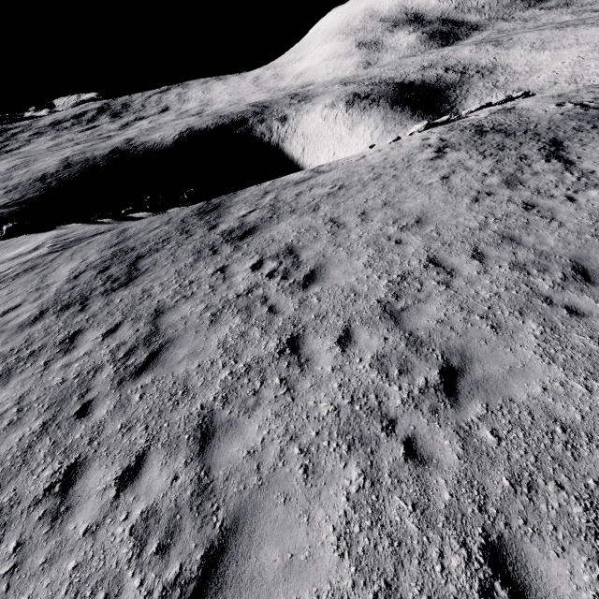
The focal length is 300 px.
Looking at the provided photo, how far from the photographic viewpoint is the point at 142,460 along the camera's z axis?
462 cm

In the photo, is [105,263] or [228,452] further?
[105,263]

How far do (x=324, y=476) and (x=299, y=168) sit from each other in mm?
84148

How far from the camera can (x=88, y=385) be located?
241 inches

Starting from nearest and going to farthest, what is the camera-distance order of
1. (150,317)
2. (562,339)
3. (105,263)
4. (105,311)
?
(562,339)
(150,317)
(105,311)
(105,263)

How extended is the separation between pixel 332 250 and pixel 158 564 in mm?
7389

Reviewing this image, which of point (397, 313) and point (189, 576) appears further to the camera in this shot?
point (397, 313)

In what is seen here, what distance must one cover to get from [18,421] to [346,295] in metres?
6.99

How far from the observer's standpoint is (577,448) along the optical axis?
12.2 feet

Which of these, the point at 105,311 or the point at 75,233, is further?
the point at 75,233

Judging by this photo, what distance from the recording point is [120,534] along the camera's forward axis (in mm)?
3869

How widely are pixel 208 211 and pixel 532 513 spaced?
1384 centimetres

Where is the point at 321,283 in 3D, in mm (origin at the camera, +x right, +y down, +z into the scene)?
(552, -411, 7516)

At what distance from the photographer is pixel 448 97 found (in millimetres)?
76375

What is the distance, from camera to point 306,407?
15.9ft

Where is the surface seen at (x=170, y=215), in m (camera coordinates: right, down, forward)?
(-6.07, -3.95, 14.12)

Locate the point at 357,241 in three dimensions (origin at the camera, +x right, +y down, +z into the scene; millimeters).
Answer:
(1735, -1735, 8883)

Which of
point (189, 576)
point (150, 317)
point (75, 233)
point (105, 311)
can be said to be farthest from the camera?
point (75, 233)

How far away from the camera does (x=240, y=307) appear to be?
24.0ft

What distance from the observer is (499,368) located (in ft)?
15.7

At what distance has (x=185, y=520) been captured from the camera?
386cm

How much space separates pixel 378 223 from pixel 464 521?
7.96m

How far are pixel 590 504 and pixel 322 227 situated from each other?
8546mm
